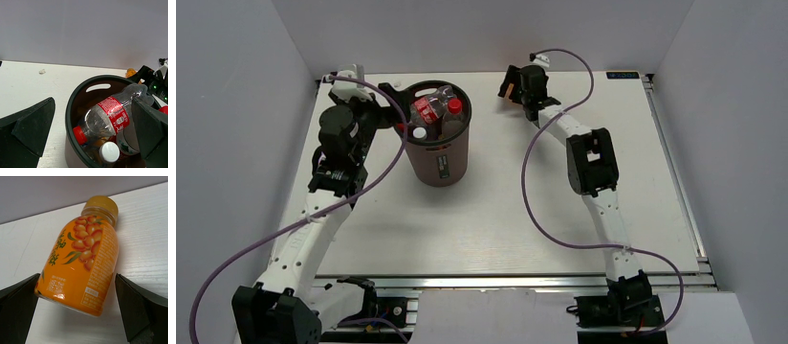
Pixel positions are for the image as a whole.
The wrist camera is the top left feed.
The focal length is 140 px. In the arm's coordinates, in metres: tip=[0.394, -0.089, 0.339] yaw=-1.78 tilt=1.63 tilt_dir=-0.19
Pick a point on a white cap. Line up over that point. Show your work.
White cap: pixel (109, 151)
Where the gripper would land: (77, 135)
Offset right in the image ≈ 0.054 m
Offset up in the image ≈ -0.019 m
Image right, in the arm's axes = (cos(yaw), sin(yaw)) = (cos(-1.78), sin(-1.78)) = (-0.208, -0.978)
Image up, in the arm's axes = (-sin(yaw), cos(yaw)) = (0.978, -0.208)
Move = offset right · image right + offset up · image up = 0.054 · (-0.208, -0.978) + (-0.019) · (0.978, -0.208) = (-0.030, -0.049) m
Goal = tip + move = (0.394, -0.089) + (-0.030, -0.049) = (0.364, -0.138) m
Distance to move = √((-0.030)² + (-0.049)²) = 0.057 m
Lined up already (within 0.02 m)? 0.057 ≥ 0.02, so no
